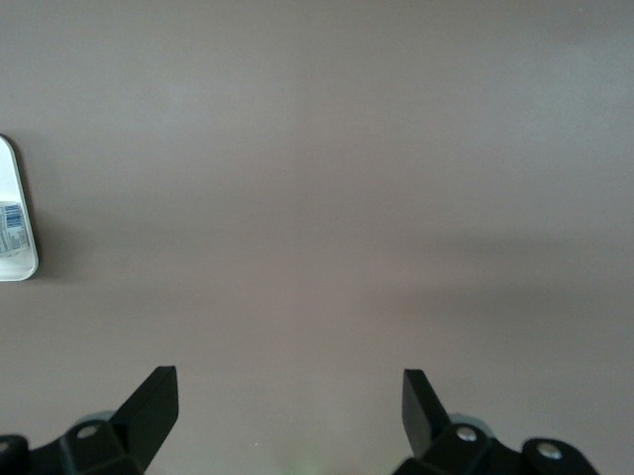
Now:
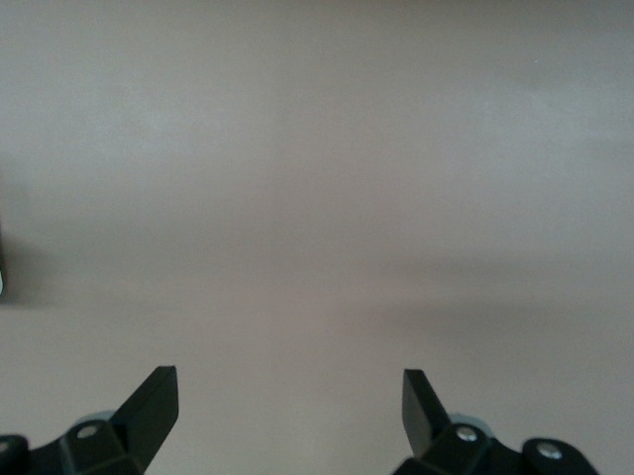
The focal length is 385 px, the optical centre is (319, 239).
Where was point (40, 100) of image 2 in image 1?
[62, 75]
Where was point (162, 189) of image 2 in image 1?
[184, 162]
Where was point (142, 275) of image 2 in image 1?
[167, 249]
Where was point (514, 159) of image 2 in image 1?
[552, 121]
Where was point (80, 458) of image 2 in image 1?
on the gripper
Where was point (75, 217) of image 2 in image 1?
[101, 192]
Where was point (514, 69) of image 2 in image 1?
[555, 20]
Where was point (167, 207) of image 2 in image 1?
[190, 180]
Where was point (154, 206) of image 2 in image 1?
[176, 179]
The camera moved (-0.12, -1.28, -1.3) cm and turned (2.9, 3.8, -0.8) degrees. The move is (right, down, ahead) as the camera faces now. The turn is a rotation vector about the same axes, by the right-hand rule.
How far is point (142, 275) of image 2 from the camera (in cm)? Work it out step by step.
Match in image 1: (167, 249)
Lens distortion: small
With the camera's turn undone = (167, 249) rotated by (-2.9, -3.8, 0.8) degrees = (136, 267)
Shift in y = 267 - 275 = -8 px, too small to triangulate
Depth by eye ≈ 56.4 cm
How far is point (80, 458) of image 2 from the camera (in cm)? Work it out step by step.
Match in image 1: it moves with the camera, so can't triangulate
Depth by eye ≈ 9.8 cm
